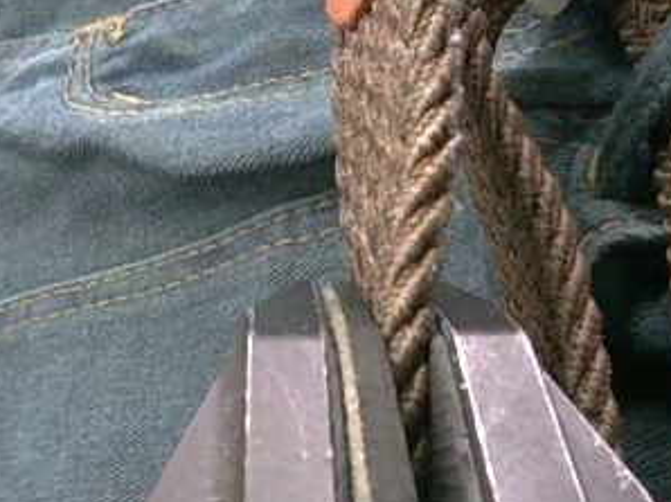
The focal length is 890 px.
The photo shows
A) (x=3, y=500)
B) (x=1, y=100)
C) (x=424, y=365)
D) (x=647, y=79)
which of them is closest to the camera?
(x=424, y=365)

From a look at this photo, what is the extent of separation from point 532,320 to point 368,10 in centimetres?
4.2

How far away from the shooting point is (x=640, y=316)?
0.13 meters

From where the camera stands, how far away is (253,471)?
0.211 feet

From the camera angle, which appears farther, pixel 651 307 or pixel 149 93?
pixel 149 93

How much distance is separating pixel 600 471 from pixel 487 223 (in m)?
0.06

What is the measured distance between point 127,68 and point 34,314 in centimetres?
6.7

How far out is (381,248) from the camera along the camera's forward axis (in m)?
0.09

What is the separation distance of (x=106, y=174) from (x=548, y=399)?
0.528ft

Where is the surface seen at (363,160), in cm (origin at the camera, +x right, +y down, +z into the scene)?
(0.3, -1.0, 9.8)

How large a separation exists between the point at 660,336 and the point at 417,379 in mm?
63

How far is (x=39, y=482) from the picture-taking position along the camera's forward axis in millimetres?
190

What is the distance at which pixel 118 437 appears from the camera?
18.4cm

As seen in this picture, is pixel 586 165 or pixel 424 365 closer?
pixel 424 365

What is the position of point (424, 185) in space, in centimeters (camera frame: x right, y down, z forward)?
(0.8, -0.6, 8.0)

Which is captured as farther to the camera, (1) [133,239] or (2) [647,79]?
(1) [133,239]

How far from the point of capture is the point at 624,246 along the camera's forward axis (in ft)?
0.42

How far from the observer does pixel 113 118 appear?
0.21 meters

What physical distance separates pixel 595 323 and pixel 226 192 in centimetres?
10.5

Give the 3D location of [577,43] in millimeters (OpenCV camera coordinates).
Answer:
(42, -36, 157)

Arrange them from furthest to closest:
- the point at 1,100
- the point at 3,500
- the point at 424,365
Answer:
the point at 1,100
the point at 3,500
the point at 424,365

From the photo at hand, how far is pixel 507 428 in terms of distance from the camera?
0.07m

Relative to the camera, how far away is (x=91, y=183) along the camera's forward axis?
0.21m
